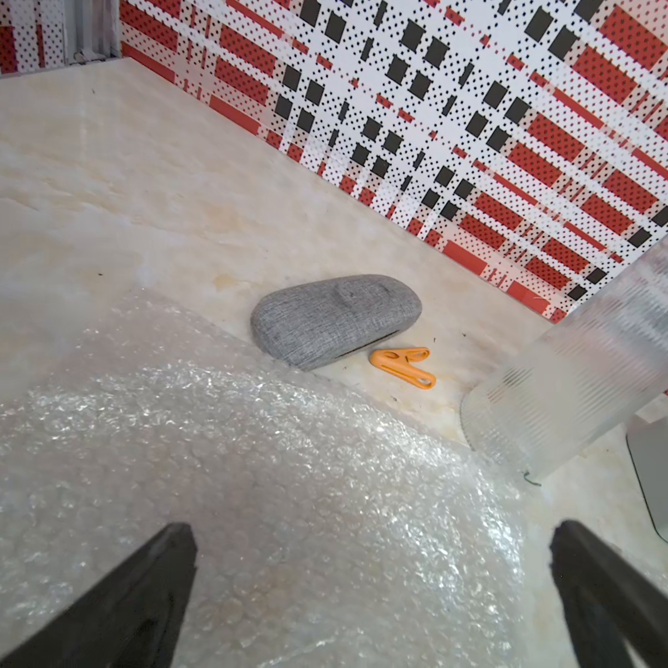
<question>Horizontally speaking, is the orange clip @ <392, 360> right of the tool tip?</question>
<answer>Yep.</answer>
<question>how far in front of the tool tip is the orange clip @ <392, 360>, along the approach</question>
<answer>Something like 8.1 inches.</answer>
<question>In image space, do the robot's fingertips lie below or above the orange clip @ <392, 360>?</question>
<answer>In the picture, the robot's fingertips are below the orange clip @ <392, 360>.</answer>
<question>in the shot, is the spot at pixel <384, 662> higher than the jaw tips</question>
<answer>Nope.</answer>
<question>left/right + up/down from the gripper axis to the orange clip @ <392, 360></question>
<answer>Shift 0.8 inches right and 2.9 inches down.</answer>
